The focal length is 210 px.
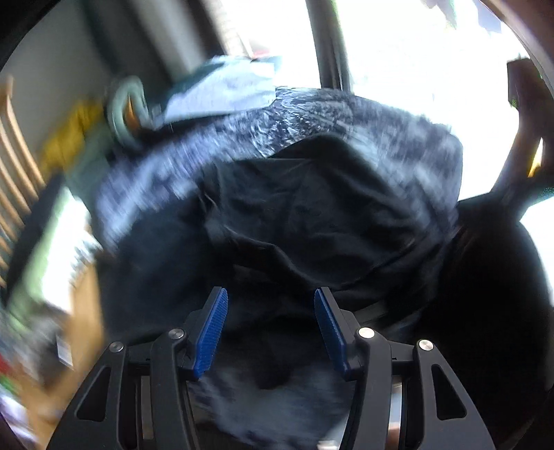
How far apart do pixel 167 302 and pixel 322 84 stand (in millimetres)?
572

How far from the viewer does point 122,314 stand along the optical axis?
17.3cm

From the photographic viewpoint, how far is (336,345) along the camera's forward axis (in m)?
0.074

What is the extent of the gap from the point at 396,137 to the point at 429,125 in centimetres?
10.6

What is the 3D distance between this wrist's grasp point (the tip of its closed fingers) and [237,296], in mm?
44

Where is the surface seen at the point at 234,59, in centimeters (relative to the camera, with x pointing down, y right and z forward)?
(-53.3, -11.5, 46.9)

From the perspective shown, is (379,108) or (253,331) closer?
(253,331)

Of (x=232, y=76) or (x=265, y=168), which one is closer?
(x=265, y=168)

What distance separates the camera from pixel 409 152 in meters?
0.259

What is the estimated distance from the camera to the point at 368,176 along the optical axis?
206 mm

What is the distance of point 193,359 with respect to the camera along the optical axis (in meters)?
0.064

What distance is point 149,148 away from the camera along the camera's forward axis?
0.443 m

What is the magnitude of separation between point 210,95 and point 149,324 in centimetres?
50.0

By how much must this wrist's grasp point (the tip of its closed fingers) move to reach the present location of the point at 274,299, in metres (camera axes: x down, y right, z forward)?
(0.012, 0.001, 0.020)

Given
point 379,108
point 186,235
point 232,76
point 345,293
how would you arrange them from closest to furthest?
point 345,293, point 186,235, point 379,108, point 232,76

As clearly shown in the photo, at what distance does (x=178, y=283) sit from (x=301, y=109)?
0.393m

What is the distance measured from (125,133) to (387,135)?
66.1cm

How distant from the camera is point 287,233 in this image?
0.197 m

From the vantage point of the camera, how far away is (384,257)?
0.143 m

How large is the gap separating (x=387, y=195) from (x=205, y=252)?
0.187 meters

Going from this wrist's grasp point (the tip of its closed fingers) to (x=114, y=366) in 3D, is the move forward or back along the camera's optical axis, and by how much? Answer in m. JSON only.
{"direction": "back", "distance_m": 0.082}

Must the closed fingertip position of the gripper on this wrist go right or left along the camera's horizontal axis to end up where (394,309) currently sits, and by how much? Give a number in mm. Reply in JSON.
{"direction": "right", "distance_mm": 93}

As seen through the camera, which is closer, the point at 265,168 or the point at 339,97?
the point at 265,168

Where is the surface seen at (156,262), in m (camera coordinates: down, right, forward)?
(0.029, -0.128, 0.208)

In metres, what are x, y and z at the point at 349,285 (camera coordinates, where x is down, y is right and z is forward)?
(0.036, 0.056, 0.143)

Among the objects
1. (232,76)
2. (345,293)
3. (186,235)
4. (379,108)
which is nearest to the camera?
(345,293)

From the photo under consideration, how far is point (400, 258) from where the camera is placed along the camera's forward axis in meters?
0.137
